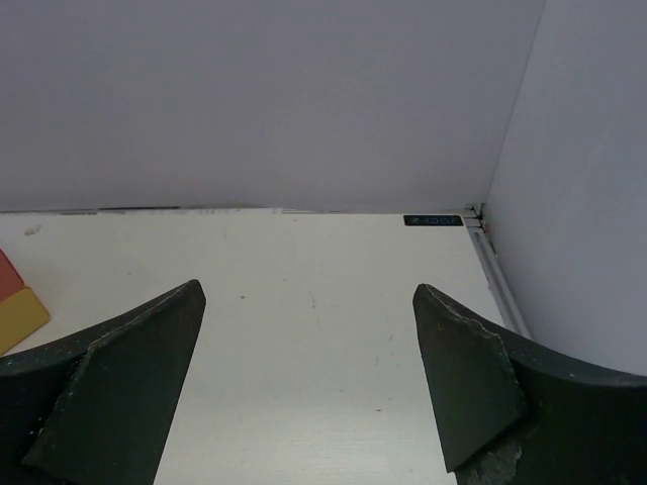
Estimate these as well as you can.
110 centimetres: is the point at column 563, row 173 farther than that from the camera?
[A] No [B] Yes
A
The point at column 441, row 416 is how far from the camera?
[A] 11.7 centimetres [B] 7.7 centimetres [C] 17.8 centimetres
A
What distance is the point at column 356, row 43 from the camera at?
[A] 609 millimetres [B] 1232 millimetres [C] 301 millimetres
A
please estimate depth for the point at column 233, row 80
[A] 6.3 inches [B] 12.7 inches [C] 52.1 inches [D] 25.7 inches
D
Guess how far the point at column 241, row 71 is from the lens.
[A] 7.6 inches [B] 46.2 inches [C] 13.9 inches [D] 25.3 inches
D
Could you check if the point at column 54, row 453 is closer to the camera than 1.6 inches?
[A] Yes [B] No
B
